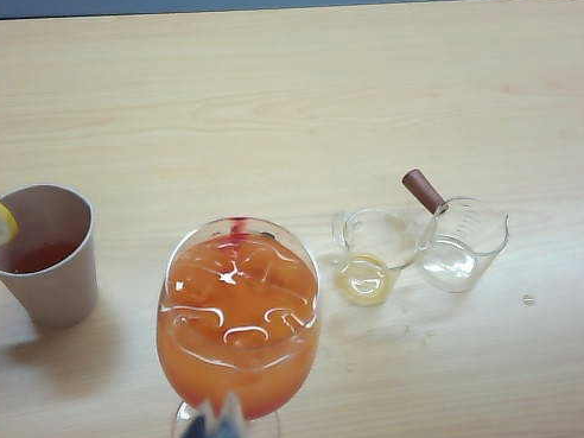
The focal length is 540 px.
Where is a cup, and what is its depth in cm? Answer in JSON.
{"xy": [45, 278], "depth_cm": 34.5}
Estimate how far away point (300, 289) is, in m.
0.238
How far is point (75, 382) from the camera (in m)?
0.391
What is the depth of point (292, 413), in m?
0.390
